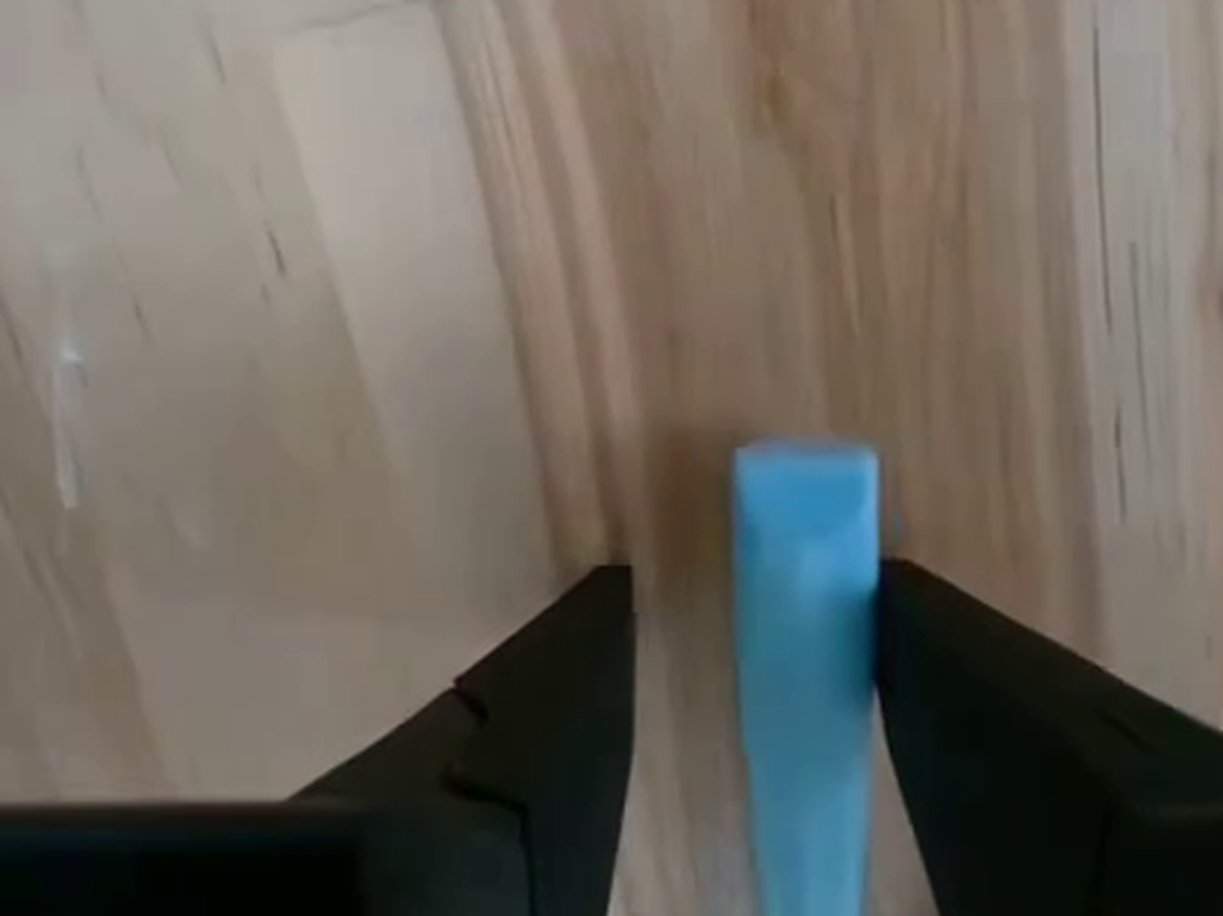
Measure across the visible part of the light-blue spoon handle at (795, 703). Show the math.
True size ≈ 1.3 cm
Opposite edges: (738, 703), (870, 703)
Size in the image = 870 − 738 = 132 px
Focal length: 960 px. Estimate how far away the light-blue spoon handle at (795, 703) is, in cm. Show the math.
Depth = focal length × true size ÷ size in the image = 960 × 1.3 ÷ 132 = 9.5 cm
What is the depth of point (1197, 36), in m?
0.084
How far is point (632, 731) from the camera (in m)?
0.098
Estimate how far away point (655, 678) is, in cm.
10.1
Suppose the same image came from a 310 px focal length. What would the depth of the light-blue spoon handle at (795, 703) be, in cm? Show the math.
Depth = focal length × true size ÷ size in the image = 310 × 1.3 ÷ 132 = 3.1 cm
